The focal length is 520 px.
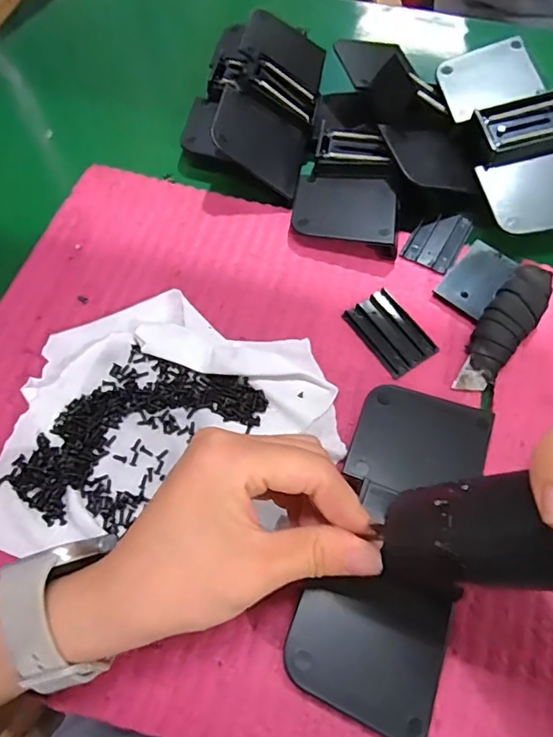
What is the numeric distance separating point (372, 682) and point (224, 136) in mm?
334

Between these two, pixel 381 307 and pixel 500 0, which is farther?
pixel 500 0

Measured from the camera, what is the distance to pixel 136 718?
9.70 inches

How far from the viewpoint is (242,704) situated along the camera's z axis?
9.79 inches

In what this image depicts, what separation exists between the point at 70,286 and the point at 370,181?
0.220m

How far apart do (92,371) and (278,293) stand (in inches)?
5.09

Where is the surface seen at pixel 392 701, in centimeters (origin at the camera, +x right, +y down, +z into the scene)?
(5.2, 14.8, 23.1)

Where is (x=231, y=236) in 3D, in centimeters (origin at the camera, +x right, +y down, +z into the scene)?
(-3.2, -9.4, 36.9)

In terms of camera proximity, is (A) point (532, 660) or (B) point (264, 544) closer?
(B) point (264, 544)

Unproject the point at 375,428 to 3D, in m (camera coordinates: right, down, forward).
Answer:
(0.055, 0.033, 0.286)

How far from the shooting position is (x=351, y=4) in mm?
510

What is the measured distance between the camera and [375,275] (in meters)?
0.354

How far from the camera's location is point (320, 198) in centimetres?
36.9

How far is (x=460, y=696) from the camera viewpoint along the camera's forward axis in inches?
9.88

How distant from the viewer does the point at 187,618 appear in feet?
0.651

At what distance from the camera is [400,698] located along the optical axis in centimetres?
23.1

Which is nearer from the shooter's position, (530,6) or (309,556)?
(309,556)

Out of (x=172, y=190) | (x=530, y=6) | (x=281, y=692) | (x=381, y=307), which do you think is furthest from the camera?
(x=530, y=6)

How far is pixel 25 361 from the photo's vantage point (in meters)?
0.324

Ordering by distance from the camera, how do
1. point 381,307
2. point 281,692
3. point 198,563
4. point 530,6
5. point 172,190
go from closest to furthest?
point 198,563, point 281,692, point 381,307, point 172,190, point 530,6

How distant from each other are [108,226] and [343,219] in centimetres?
16.7

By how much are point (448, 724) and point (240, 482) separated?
163 mm

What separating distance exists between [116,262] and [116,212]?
0.045 meters
